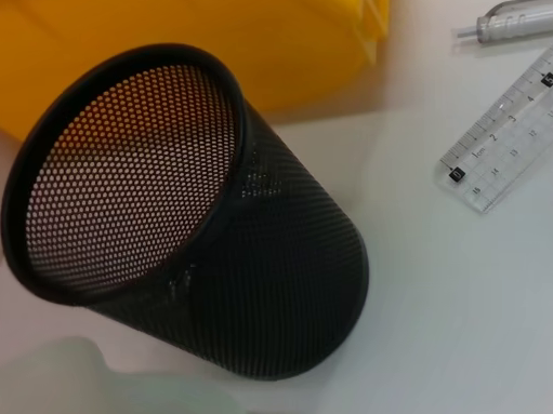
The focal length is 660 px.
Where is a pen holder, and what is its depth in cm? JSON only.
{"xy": [215, 254], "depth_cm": 17.5}
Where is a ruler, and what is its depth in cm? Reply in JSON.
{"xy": [542, 114], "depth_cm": 25.6}
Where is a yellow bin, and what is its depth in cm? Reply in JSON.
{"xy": [215, 37], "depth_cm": 25.9}
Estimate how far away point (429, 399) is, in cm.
23.2
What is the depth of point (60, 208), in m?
0.210
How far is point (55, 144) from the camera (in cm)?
21.3
